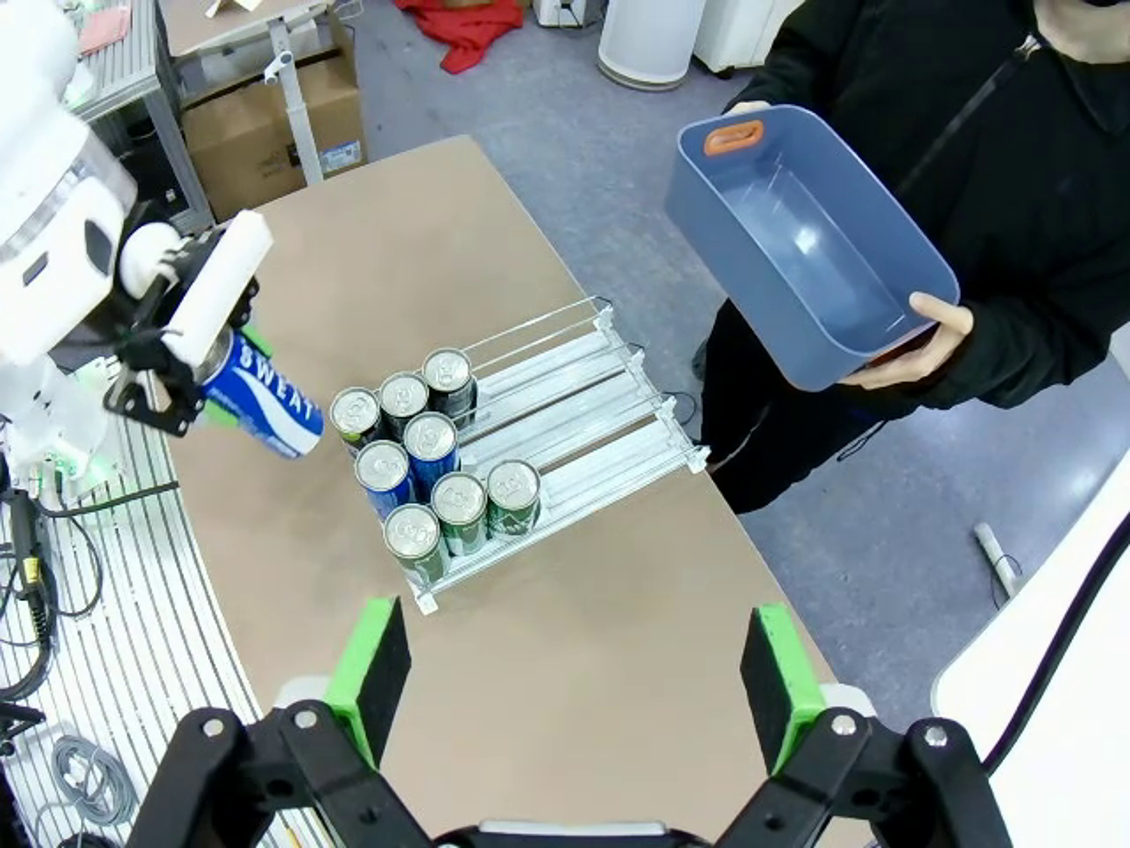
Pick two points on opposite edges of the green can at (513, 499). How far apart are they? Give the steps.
True span ≈ 4.7 cm
Edge pixels: (488, 499), (539, 499)
Span in the image = 539 − 488 = 51 px
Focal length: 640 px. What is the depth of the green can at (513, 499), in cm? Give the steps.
Depth = focal length × true span / span in the image = 640 × 4.7 / 51 = 59.0 cm
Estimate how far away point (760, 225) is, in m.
0.654
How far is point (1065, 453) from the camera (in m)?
1.967
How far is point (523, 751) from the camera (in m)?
0.620
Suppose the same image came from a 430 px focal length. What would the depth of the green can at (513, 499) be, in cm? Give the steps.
Depth = focal length × true span / span in the image = 430 × 4.7 / 51 = 39.6 cm
